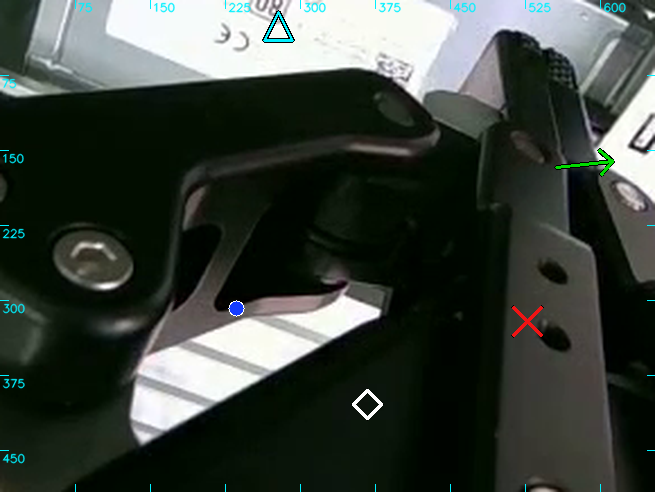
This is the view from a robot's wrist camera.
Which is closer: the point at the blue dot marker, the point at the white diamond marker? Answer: The point at the white diamond marker.
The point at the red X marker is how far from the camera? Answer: Approximately 83 millimetres.
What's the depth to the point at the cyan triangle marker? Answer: Approximately 219 millimetres.
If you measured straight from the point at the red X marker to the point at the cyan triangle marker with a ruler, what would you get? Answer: Approximately 152 millimetres.
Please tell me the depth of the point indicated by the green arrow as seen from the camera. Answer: Approximately 211 millimetres.
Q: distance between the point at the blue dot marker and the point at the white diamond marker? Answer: Approximately 36 millimetres.
